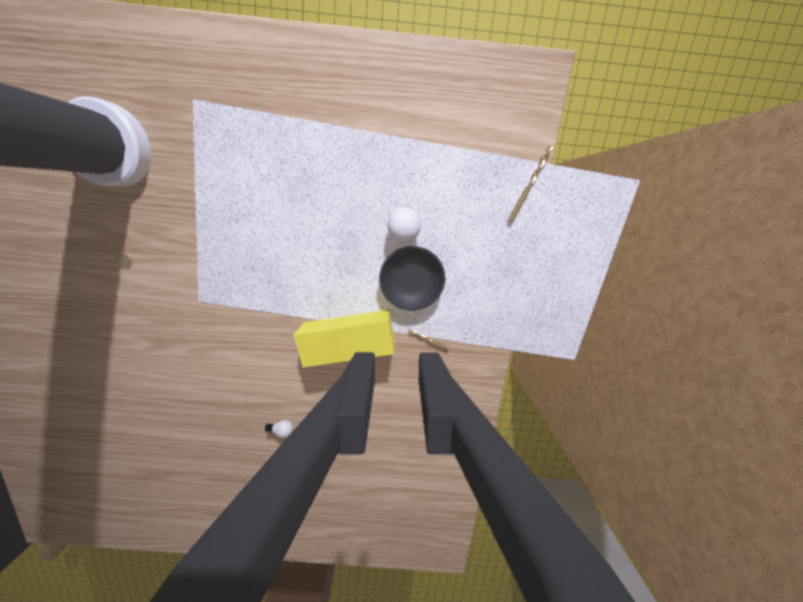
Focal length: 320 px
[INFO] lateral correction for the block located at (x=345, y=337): Left
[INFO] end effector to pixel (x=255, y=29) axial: 0.275m
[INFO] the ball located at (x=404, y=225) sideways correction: Right: 0.008m
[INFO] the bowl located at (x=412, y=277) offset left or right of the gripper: Right: 0.018m
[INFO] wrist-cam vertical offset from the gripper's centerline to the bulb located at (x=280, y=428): Down: 0.236m
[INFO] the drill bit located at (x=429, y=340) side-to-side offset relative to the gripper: Right: 0.043m
